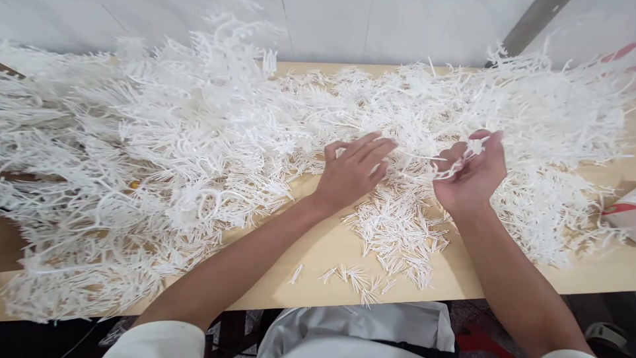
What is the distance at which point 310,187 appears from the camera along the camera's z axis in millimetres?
356

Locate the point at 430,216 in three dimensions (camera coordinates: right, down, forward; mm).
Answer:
(180, 79, 304)

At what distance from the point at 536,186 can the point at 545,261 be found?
0.513 feet

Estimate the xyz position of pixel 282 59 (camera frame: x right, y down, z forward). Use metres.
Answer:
(-0.070, -0.335, 0.519)

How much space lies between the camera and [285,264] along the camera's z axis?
0.946 feet

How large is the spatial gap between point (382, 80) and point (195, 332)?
58.3cm

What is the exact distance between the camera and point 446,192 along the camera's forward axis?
0.26 metres

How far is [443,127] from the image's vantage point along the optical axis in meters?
0.37

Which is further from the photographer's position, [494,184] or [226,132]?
[226,132]

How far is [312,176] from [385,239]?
179 mm

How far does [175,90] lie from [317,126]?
16.9 cm

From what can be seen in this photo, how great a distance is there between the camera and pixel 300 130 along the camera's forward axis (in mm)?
323

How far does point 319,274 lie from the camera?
0.911ft

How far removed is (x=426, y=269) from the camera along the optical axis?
26.4 cm

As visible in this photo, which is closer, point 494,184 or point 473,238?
point 494,184

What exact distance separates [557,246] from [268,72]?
1.714 ft

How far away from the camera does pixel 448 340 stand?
11.05 inches

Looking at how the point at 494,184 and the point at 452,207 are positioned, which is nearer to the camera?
the point at 494,184

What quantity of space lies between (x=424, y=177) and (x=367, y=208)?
0.402ft

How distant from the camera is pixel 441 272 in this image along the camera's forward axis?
261 mm

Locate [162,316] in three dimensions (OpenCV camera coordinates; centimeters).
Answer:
(-15.5, 18.3, 21.3)
